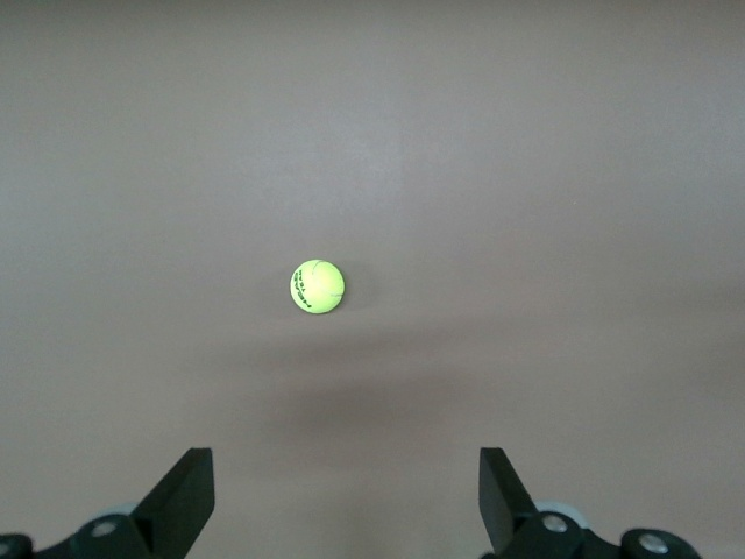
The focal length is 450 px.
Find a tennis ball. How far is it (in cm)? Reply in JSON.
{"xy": [317, 284], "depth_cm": 53.9}
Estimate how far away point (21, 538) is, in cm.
10.0
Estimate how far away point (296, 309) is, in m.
0.60
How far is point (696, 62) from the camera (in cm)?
58.0
